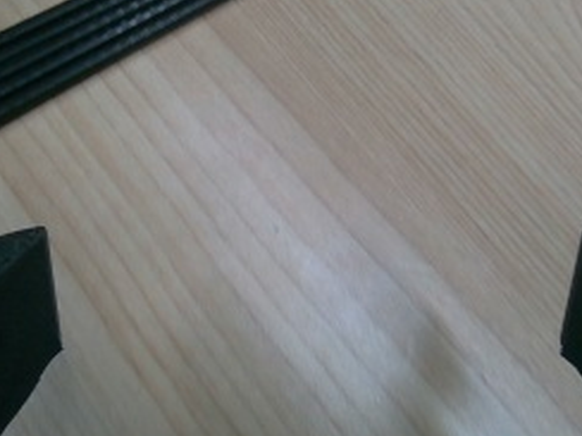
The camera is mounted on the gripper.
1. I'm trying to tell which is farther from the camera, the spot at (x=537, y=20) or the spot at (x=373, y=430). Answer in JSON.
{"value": "spot at (x=537, y=20)"}
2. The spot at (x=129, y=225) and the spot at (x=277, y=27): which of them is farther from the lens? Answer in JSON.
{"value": "spot at (x=277, y=27)"}
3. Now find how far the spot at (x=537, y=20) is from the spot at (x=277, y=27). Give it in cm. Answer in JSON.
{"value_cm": 8.4}
